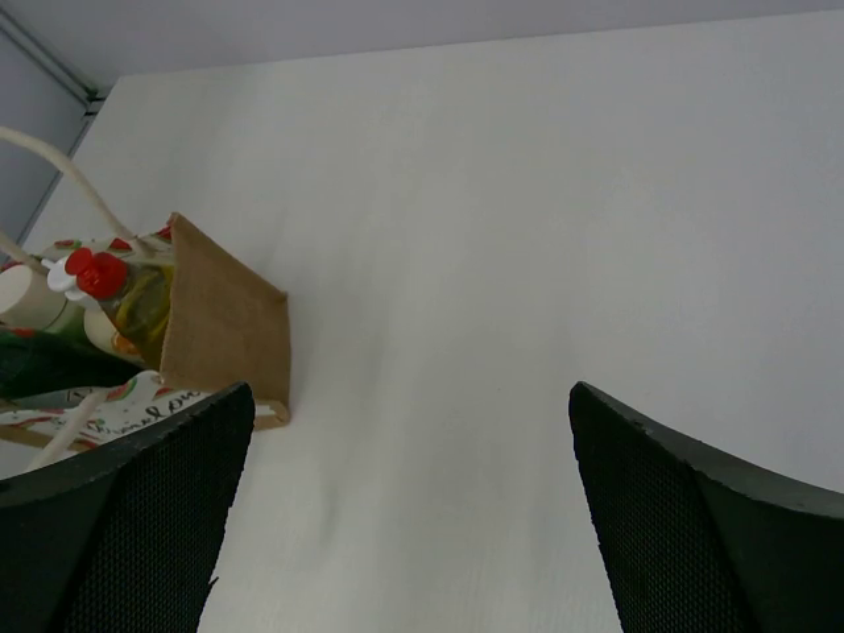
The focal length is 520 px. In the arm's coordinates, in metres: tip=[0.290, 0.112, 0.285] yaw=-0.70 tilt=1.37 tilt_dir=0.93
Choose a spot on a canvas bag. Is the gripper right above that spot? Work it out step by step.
Canvas bag: at (227, 336)
Where the gripper would land: (518, 513)
Error right in the image ≈ -0.213 m
Error up in the image ≈ 0.132 m
Image right, in the arm's axes = (cos(yaw), sin(yaw)) = (cos(-0.70), sin(-0.70)) = (0.765, -0.644)
Image up, in the arm's axes = (-sin(yaw), cos(yaw)) = (0.644, 0.765)
Move = error right · image right + error up · image up = -0.213 · (0.765, -0.644) + 0.132 · (0.644, 0.765) = (-0.078, 0.238) m
Goal = tip + move = (0.290, 0.112) + (-0.078, 0.238) = (0.212, 0.350) m
Length of the move = √((-0.078)² + 0.238²) = 0.250 m
Lined up (within 0.02 m)? 0.250 ≥ 0.02, so no
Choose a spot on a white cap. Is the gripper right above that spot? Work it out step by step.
White cap: at (30, 303)
Where the gripper would land: (518, 513)
Error right in the image ≈ -0.357 m
Error up in the image ≈ 0.150 m
Image right, in the arm's axes = (cos(yaw), sin(yaw)) = (cos(-0.70), sin(-0.70)) = (0.765, -0.644)
Image up, in the arm's axes = (-sin(yaw), cos(yaw)) = (0.644, 0.765)
Move = error right · image right + error up · image up = -0.357 · (0.765, -0.644) + 0.150 · (0.644, 0.765) = (-0.177, 0.345) m
Goal = tip + move = (0.290, 0.112) + (-0.177, 0.345) = (0.113, 0.457) m
Length of the move = √((-0.177)² + 0.345²) = 0.388 m
Lined up (within 0.02 m)? 0.388 ≥ 0.02, so no
